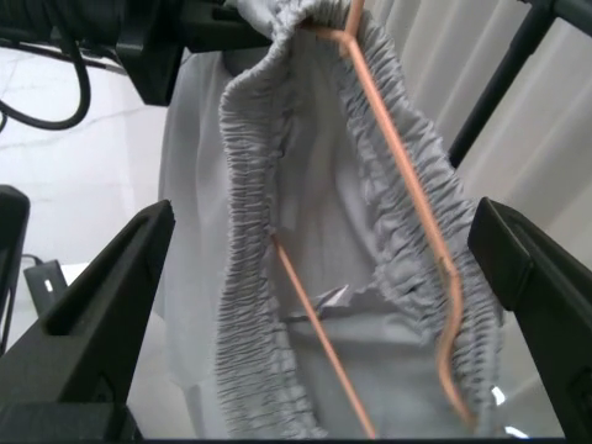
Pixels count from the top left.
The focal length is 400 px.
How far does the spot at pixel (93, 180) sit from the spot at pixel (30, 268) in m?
0.46 m
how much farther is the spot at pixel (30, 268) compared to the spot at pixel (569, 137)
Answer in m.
Just about 0.18 m.
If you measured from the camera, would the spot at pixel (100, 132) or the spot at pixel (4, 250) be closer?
It looks like the spot at pixel (4, 250) is nearer.
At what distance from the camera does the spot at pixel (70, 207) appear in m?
Looks like 1.41 m.
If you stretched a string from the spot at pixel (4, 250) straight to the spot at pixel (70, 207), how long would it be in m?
About 1.05 m.
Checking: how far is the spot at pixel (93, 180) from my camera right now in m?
The depth is 1.52 m.
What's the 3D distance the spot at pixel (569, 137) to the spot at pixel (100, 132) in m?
Around 1.70 m.
